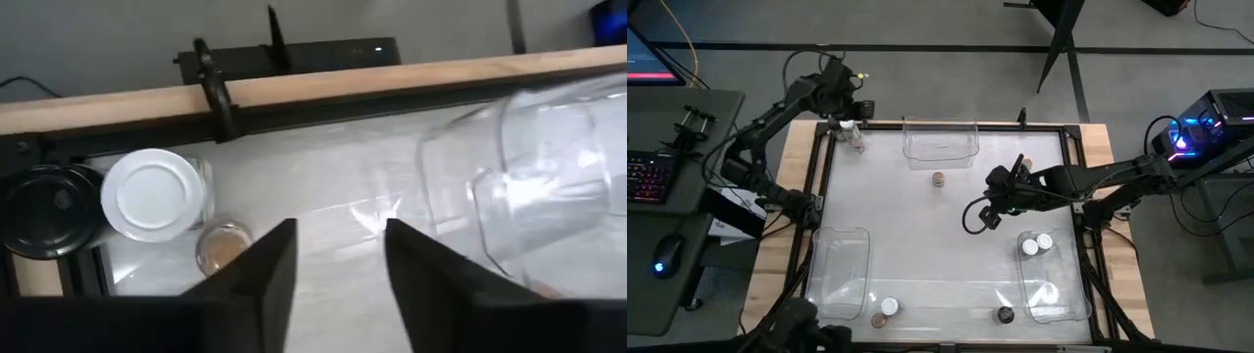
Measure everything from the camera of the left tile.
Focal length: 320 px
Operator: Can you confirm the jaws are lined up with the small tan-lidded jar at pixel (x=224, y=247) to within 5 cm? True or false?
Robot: False.
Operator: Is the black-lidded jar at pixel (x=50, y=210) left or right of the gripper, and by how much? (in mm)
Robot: 131 left
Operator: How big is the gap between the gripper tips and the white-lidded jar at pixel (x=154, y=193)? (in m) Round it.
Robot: 0.09
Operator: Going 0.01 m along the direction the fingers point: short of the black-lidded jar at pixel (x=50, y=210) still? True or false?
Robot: True.
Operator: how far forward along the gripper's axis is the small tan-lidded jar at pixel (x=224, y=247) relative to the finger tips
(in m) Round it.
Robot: 0.11
